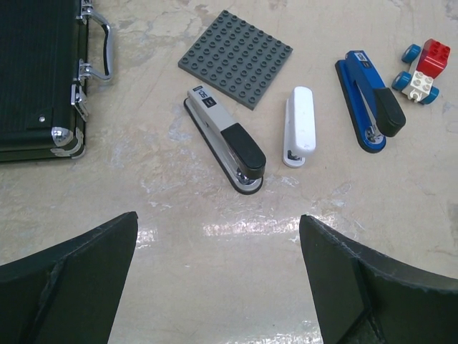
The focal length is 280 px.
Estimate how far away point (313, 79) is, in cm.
42.8
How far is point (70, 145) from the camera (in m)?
0.306
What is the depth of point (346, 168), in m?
0.388
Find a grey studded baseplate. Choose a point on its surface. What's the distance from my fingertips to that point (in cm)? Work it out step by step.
Where the fingertips would meet: at (218, 220), depth ≈ 14.8 cm
Grey studded baseplate: at (234, 56), depth ≈ 41.2 cm
Ahead = object depth − fingertip depth = 41.2 − 14.8 = 26.4 cm
Right of the fingertips ≈ 0.9 cm
Down from the fingertips ≈ -19.8 cm
Straight-line distance = √(ahead² + right² + down²) = √(26.4² + 0.9² + (-19.8)²) = 33.0 cm
